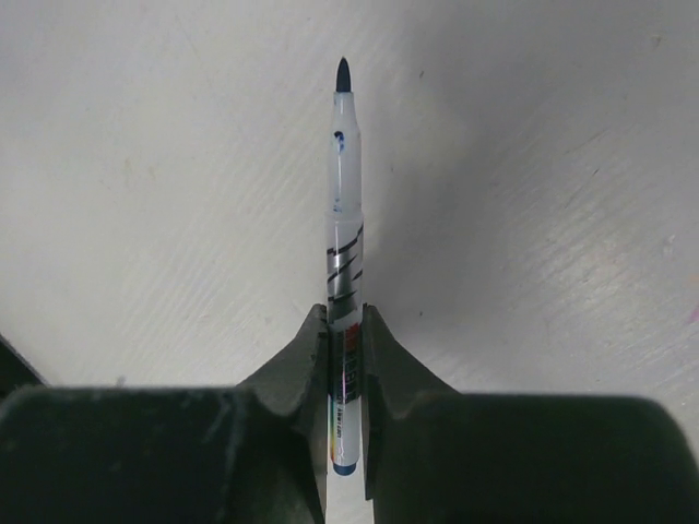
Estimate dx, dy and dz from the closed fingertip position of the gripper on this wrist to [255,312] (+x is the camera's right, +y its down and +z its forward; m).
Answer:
(-0.036, 0.001, 0.016)

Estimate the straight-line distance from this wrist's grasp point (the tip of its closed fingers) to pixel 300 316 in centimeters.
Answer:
2.0

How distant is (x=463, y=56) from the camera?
0.384 ft

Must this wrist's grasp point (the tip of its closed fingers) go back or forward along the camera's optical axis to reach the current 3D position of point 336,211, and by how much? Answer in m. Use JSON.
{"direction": "back", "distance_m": 0.043}

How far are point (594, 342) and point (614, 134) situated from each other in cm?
6.2

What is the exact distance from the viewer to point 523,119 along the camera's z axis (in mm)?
118

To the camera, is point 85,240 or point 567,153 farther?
point 85,240

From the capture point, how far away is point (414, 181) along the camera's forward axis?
0.433 feet

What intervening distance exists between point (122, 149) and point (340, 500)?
170mm

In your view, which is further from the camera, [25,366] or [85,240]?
[25,366]

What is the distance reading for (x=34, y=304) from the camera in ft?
0.667

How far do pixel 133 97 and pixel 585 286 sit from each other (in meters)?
0.165

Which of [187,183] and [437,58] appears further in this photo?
[187,183]

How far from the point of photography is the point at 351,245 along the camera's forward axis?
110mm

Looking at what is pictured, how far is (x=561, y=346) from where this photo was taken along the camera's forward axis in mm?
134

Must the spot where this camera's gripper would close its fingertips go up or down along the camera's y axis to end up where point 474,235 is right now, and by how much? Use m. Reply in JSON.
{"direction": "up", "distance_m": 0.027}

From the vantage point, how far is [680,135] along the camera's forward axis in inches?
4.26

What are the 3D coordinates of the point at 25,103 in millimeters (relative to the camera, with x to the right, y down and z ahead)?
(-129, -64, 167)

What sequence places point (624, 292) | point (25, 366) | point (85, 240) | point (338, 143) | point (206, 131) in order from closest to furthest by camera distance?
point (338, 143)
point (624, 292)
point (206, 131)
point (85, 240)
point (25, 366)

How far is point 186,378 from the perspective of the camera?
0.617 ft

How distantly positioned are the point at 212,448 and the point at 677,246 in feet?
0.434

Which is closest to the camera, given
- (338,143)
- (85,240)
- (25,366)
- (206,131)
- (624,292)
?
(338,143)

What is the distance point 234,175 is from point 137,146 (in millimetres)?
42

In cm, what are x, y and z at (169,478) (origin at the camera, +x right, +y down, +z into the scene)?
(-1.3, 1.5, 3.1)

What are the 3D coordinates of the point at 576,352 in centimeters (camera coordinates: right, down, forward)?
(7.1, 2.8, 13.4)

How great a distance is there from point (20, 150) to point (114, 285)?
67 mm

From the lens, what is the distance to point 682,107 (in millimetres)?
106
